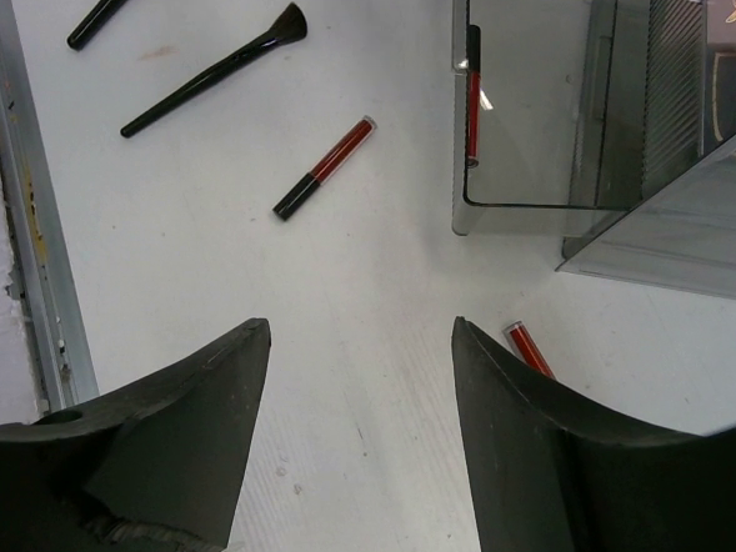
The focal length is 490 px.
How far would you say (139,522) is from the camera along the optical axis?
0.237ft

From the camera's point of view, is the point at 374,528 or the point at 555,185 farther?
the point at 555,185

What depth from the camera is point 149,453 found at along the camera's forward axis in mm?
75

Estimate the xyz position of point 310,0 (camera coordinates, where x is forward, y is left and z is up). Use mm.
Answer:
(421, 49, 237)

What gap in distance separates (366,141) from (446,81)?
86 mm

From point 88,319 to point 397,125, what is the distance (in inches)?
10.62

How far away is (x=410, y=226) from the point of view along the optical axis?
0.364 metres

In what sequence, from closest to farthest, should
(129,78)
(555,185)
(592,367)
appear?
(592,367) < (555,185) < (129,78)

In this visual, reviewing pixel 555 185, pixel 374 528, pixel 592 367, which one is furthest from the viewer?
pixel 555 185

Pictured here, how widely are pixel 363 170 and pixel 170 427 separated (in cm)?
31.5

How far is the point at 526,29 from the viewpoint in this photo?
0.412 metres

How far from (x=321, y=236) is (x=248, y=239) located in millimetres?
54

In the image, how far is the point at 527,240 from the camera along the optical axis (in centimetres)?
36.0

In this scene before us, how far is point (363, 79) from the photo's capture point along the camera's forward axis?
15.70 inches

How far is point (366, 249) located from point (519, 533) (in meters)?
0.285

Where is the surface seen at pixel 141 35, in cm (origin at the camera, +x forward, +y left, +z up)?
(41.2, 18.9, 20.2)

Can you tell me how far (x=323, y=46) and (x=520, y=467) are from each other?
400mm

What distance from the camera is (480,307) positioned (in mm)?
346

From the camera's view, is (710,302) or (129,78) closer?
(710,302)

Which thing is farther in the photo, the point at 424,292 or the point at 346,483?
the point at 424,292

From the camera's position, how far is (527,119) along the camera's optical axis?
0.388 m

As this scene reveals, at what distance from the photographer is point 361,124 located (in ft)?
1.255

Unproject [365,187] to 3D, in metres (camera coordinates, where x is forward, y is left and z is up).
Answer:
(0.373, 0.002, 0.067)
